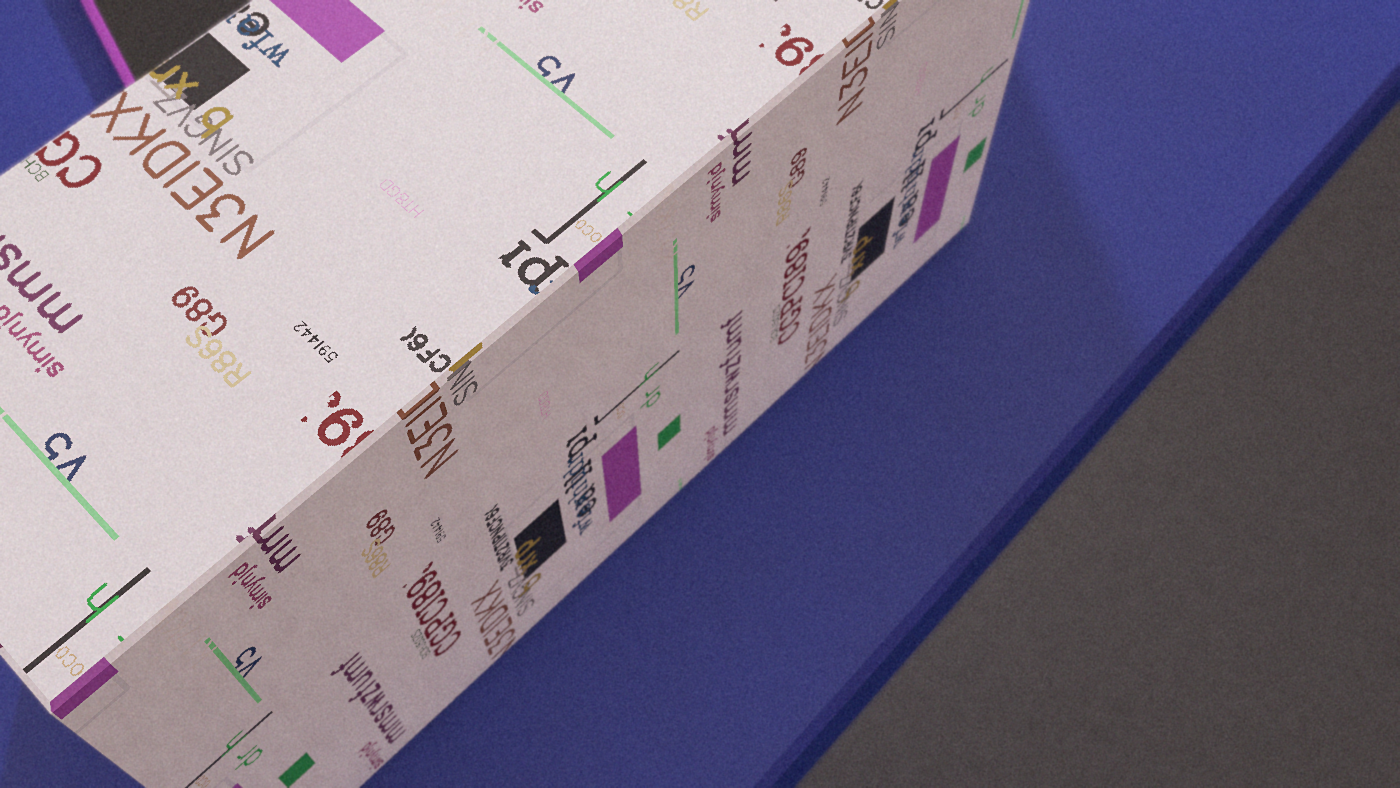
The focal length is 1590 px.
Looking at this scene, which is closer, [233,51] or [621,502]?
[233,51]

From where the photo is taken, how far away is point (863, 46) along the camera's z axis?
0.216 meters

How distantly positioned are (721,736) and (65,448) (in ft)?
0.402

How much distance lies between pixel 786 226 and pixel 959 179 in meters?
0.061

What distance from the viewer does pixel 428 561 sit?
22.0 centimetres

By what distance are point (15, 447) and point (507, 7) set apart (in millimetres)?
84

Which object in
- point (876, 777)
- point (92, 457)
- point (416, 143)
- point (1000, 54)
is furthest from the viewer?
point (876, 777)

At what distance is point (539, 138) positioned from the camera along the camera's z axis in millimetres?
204

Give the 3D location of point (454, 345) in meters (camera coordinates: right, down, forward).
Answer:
(-0.029, -0.006, 0.190)

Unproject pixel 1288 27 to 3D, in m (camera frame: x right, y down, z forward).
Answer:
(0.123, -0.077, 0.333)

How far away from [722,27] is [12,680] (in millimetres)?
164

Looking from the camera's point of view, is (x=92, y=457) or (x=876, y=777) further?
(x=876, y=777)

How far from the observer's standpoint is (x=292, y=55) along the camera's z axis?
0.688 ft

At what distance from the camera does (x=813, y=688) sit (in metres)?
0.268

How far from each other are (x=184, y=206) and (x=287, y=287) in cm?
1.8

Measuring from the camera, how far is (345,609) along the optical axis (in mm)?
209

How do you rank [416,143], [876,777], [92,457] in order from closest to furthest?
[92,457] < [416,143] < [876,777]

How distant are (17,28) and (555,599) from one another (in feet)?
0.568

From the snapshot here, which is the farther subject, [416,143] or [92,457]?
[416,143]

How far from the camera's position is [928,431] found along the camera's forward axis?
29.0 cm

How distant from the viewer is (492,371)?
0.642ft

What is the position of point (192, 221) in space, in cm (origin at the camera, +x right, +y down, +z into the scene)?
(-6.3, -2.1, 19.8)

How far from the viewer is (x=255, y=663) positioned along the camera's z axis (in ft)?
0.655
